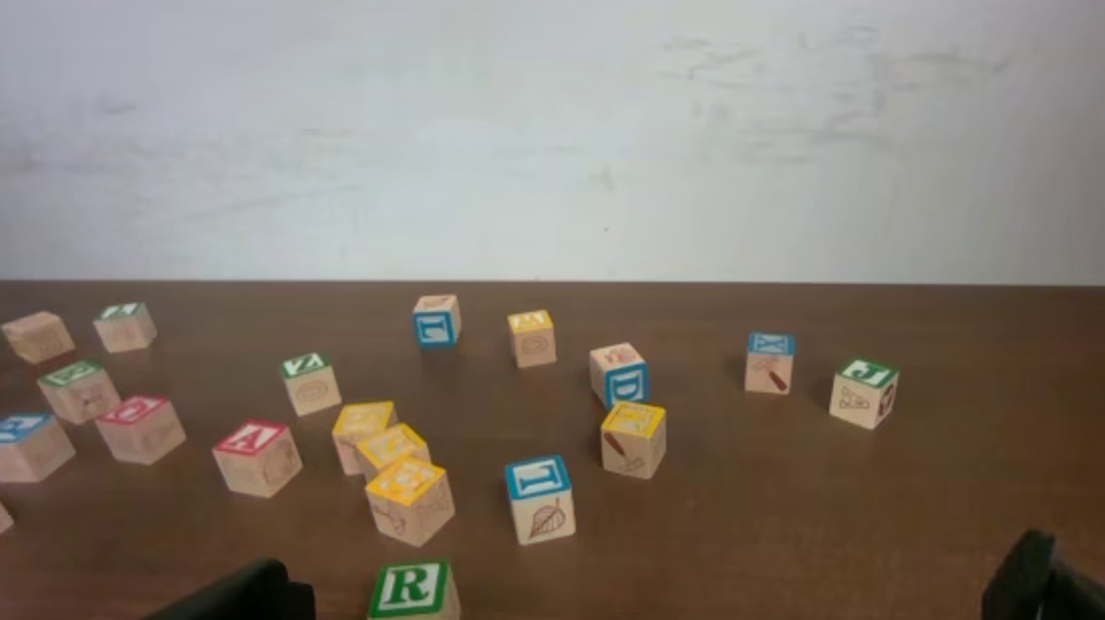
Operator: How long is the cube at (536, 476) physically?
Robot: 0.042m
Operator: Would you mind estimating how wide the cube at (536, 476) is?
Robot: 0.029m
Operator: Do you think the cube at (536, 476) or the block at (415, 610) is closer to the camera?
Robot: the block
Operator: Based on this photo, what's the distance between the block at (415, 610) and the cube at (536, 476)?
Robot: 0.092m
